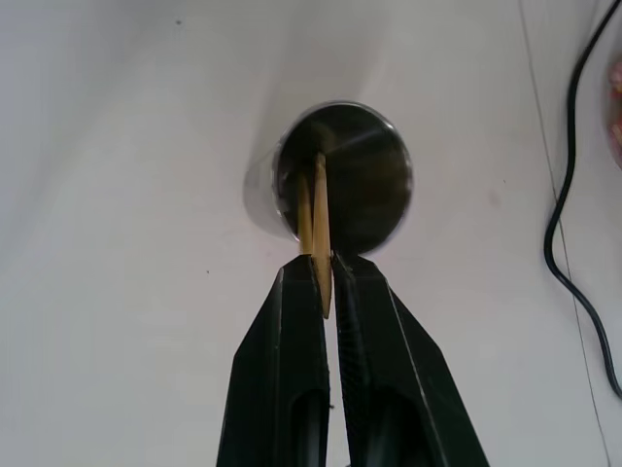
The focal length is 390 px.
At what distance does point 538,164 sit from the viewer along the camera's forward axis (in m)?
0.317

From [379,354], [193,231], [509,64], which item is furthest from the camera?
[509,64]

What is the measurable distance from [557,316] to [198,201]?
30.9 centimetres

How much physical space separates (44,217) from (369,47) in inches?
8.65

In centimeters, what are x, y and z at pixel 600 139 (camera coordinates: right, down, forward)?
(26.9, -8.4, 34.6)

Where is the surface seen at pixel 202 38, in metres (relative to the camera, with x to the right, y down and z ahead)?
(-0.057, -0.110, 0.216)

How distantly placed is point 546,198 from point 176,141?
29.6 centimetres

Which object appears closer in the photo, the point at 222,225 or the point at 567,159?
the point at 222,225

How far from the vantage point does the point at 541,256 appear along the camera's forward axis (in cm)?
31.8

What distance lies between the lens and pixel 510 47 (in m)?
0.307

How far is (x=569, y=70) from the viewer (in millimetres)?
330

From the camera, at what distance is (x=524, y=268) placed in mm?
310

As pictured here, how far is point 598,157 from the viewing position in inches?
13.58

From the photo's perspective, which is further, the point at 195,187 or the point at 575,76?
the point at 575,76

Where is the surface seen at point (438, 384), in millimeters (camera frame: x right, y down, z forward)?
(22, 24, 61)

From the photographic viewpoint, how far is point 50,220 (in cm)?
19.1

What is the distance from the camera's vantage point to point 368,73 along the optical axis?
0.843ft

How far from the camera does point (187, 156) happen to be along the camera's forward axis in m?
0.213

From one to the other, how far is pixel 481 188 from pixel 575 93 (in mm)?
133

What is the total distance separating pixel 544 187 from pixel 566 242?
5.4 centimetres

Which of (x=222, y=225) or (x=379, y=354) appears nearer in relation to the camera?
(x=379, y=354)

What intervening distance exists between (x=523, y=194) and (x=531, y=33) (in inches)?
5.25

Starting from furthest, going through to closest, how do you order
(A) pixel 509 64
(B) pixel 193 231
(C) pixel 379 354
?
(A) pixel 509 64
(B) pixel 193 231
(C) pixel 379 354
